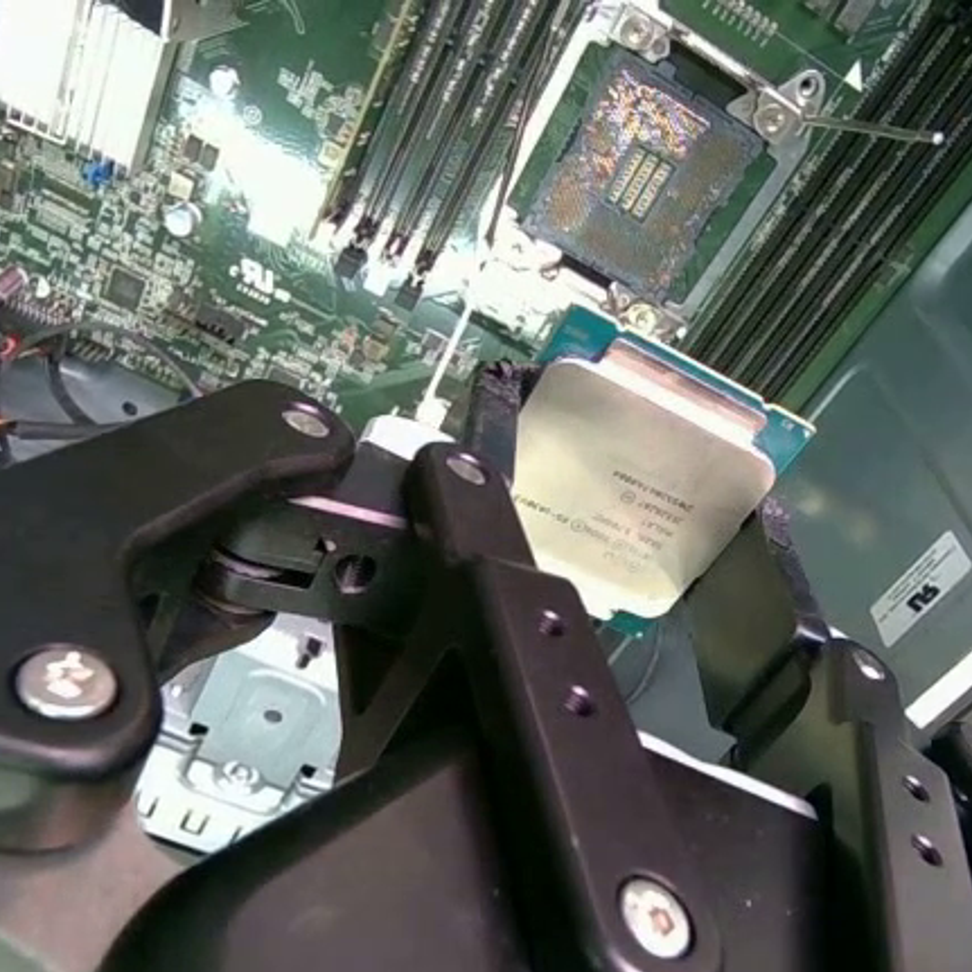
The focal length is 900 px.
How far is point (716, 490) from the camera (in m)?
0.147
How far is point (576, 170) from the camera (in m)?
0.269
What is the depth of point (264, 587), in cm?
10.2
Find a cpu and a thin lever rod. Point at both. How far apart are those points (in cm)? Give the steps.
Cpu: pixel (648, 515), depth ~ 14.9 cm
Thin lever rod: pixel (867, 127), depth ~ 23.1 cm
Offset in the image plane ~ 12.3 cm
Depth offset = 23.1 - 14.9 = 8.2 cm
Total distance = sqrt(offset in the image plane**2 + depth offset**2) = sqrt(12.3**2 + 8.2**2) = 14.8 cm
